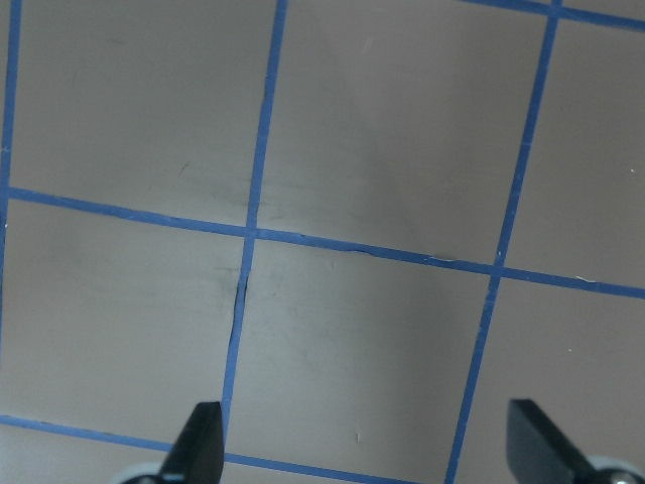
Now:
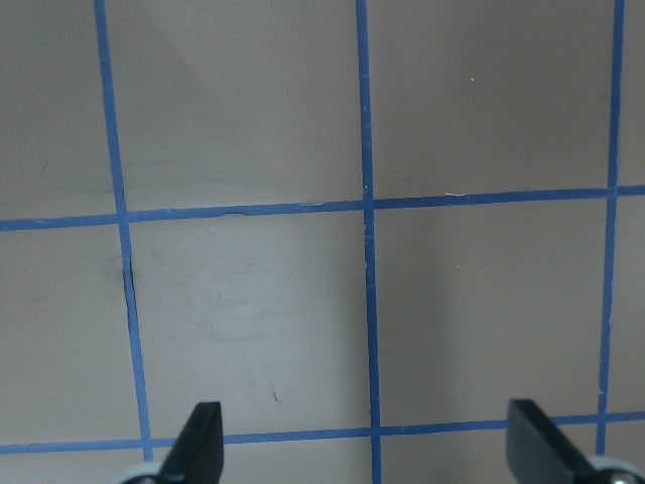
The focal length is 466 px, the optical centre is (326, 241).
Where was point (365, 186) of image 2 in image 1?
[498, 252]
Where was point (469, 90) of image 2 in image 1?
[625, 180]
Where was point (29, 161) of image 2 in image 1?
[171, 157]
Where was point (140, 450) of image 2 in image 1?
hidden
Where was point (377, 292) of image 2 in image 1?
[483, 358]
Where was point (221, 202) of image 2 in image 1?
[351, 237]
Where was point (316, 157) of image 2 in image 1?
[457, 214]
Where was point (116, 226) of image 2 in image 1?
[242, 239]
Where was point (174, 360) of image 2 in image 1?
[266, 381]
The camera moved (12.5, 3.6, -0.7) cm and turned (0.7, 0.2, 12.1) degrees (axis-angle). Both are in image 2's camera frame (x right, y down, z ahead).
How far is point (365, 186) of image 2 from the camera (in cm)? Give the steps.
In image 1: (498, 252)
Lens distortion: small
Without the rotation = (498, 252) rotated by (-0.7, -0.2, -12.1) degrees = (495, 222)
Parallax in x = 495 − 365 = 130 px
Pixels from centre = 495 − 326 = 169 px
Depth = (focal length × move right − pixels from centre × move ahead) ÷ parallax = (466 × 12.5 − 169 × (-0.7)) ÷ 130 = (5825 − (-118.3)) ÷ 130 = 5943.3 ÷ 130 = 45.7 cm
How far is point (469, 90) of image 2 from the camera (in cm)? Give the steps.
In image 1: (625, 180)
Lens distortion: small
Without the rotation = (625, 180) rotated by (-0.7, -0.2, -12.1) degrees = (603, 125)
Parallax in x = 603 − 469 = 134 px
Pixels from centre = 603 − 326 = 277 px
Depth = (focal length × move right − pixels from centre × move ahead) ÷ parallax = (466 × 12.5 − 277 × (-0.7)) ÷ 134 = (5825 − (-193.9)) ÷ 134 = 6018.9 ÷ 134 = 44.9 cm
